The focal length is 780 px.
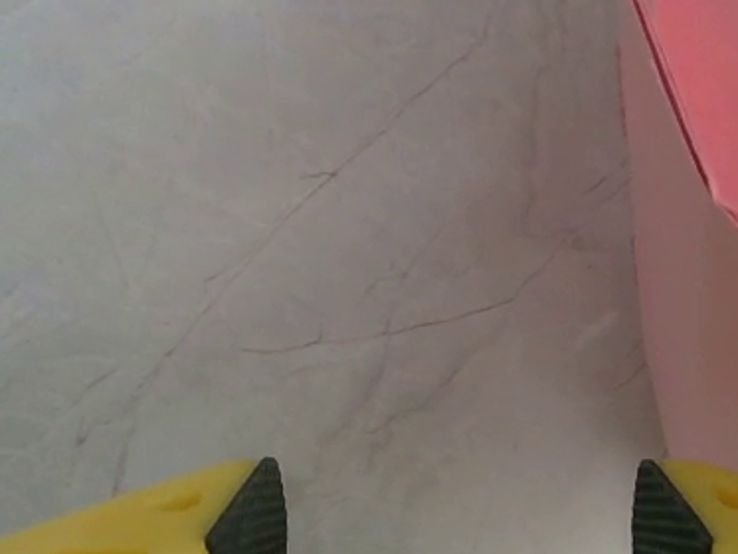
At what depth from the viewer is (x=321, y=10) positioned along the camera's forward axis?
7.74 inches

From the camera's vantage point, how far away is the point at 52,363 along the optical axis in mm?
162

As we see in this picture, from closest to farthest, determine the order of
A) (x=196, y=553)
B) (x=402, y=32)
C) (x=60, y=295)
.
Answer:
(x=196, y=553) < (x=60, y=295) < (x=402, y=32)

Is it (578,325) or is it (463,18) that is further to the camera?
(463,18)

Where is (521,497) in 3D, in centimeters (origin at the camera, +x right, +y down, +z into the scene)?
(3.2, 4.6, 16.6)

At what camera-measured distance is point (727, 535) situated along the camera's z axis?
6.9 cm

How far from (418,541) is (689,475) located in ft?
0.291

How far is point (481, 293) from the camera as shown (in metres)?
0.179

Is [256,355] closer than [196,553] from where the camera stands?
No

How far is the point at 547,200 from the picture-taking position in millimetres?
189

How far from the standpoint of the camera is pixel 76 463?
0.514 feet

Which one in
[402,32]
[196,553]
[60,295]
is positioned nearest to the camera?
[196,553]

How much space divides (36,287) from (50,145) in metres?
0.033

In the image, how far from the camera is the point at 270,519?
0.092m

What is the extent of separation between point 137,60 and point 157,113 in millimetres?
15

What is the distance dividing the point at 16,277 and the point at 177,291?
31mm

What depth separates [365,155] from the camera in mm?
186

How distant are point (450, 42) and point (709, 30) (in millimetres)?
118

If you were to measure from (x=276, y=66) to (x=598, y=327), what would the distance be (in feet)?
0.328

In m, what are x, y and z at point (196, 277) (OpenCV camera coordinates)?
(-0.036, 0.000, 0.171)

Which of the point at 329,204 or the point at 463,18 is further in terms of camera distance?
the point at 463,18

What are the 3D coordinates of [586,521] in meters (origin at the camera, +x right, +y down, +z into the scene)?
(0.047, 0.052, 0.166)

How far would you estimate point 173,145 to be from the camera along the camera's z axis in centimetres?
18.0
